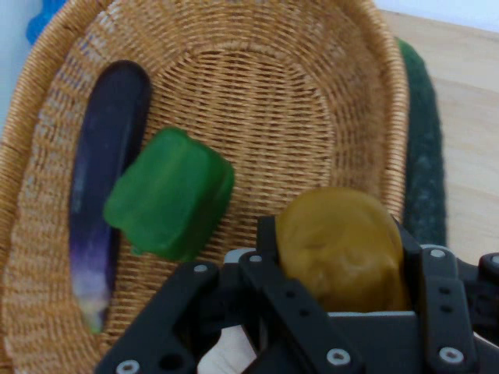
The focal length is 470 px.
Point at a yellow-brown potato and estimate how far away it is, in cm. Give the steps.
Location: (340, 245)
Edges: (280, 259), (401, 244)
Size in pixels = √((401 − 280)² + (259 − 244)²) = 122 px
Real size ≈ 4.0 cm
Distance = focal length × real size ÷ size in pixels = 470 × 4.0 ÷ 122 = 15.4 cm
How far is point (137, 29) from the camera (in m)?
0.338
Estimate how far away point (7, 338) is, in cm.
29.8
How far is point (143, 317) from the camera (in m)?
0.115
